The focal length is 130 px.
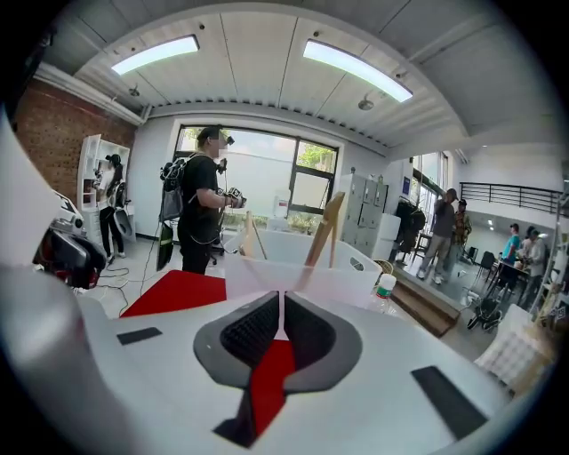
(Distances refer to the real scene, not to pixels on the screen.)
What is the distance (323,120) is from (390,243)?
9.858ft

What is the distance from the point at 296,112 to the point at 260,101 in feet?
2.387

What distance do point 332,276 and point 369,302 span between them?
159mm

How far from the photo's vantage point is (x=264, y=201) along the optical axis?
287.6 centimetres

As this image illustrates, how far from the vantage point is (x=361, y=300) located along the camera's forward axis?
26.6 cm

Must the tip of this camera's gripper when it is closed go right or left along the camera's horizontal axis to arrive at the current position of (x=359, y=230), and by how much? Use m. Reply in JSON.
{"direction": "right", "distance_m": 1.500}

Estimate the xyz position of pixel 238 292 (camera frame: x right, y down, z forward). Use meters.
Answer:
(-0.097, 0.150, 0.273)

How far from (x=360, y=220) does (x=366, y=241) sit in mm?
486

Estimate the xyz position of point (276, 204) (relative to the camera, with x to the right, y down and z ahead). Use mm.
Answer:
(-97, -344, 2268)

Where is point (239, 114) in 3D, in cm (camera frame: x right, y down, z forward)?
(-82.9, -214.2, 210.5)

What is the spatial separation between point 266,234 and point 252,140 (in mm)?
2858

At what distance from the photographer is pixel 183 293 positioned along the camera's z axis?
1.253ft

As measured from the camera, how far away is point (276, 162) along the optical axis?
2752 mm

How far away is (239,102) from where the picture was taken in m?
1.993

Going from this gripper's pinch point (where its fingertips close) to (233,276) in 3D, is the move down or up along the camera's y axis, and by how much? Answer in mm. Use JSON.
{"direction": "down", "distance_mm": 56}

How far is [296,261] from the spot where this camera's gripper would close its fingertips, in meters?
0.413

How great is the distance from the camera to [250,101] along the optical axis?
196.9 cm

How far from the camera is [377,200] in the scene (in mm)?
2341

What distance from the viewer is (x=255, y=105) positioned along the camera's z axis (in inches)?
81.02

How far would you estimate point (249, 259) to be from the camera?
0.248 m

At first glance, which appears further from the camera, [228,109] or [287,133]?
[287,133]

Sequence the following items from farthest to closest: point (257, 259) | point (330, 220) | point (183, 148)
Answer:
point (183, 148), point (257, 259), point (330, 220)

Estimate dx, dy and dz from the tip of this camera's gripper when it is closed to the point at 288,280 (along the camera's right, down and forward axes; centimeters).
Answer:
(1.8, 5.5, 14.6)

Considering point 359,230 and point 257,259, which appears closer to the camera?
point 257,259

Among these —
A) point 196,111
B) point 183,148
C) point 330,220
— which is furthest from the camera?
point 183,148

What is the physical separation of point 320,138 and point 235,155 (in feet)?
6.081
